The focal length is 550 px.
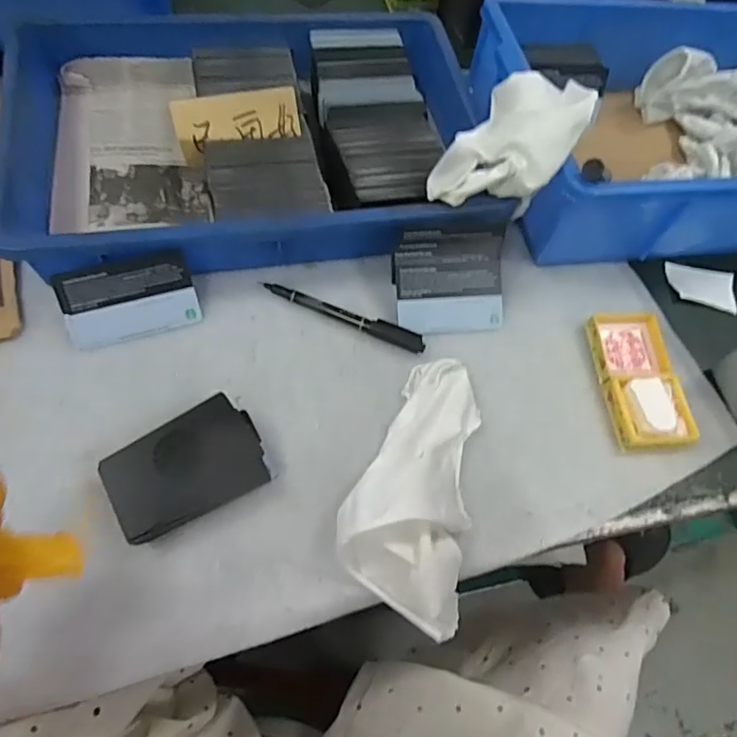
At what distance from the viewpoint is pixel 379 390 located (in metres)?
0.397

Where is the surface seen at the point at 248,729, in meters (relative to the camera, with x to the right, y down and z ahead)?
(-0.106, 0.319, 0.487)

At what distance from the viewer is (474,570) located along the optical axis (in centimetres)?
35.0

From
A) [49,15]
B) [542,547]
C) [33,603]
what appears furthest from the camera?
[49,15]

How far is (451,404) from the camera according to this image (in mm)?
385

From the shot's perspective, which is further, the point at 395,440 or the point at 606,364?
the point at 606,364

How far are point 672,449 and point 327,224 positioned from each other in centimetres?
29.9

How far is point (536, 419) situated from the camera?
15.86 inches

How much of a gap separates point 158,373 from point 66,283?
0.084 meters

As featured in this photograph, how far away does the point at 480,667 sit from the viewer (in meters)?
0.574

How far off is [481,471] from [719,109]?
0.476 m

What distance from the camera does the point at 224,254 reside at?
1.320 ft

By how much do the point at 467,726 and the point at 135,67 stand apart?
25.37 inches

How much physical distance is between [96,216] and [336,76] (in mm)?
236

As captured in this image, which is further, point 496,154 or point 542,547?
point 496,154

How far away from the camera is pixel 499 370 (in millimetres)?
420

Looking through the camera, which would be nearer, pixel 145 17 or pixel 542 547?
pixel 542 547

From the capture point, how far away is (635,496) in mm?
386

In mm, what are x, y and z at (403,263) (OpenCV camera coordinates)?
(26, -79, 417)

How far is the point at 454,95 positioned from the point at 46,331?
0.381 metres

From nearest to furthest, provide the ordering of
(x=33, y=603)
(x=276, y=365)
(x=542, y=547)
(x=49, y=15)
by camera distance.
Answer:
(x=33, y=603) < (x=542, y=547) < (x=276, y=365) < (x=49, y=15)

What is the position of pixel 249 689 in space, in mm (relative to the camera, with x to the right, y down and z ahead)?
(-174, 470, 806)

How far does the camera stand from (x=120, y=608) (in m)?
0.319
